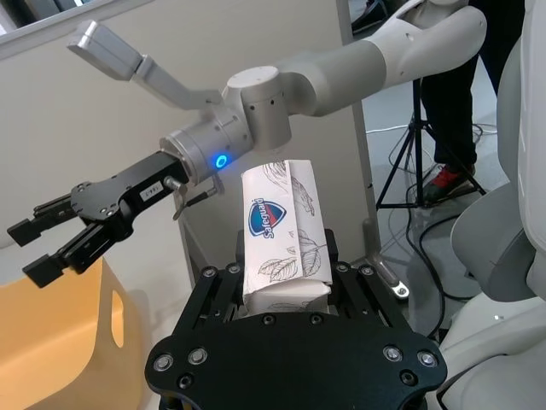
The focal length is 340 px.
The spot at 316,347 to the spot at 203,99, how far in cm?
26.2 cm
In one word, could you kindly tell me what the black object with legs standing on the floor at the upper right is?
Tripod
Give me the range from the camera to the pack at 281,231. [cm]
14.5 cm
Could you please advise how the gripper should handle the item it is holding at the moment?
Hold it by its sides with gentle, steady pressure so the packaging isn't crushed.
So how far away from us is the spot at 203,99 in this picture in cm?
31.1 cm
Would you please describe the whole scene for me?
A black gripper in the foreground holds a white package with leaf drawings and a blue and red logo, while a grey robot arm with another black gripper and a glowing blue ring reaches in from above. A yellow-orange container sits at the lower left in front of a pale panel. In the background at the upper right, a person in dark trousers and red shoes stands near a black tripod and some cables on the floor.
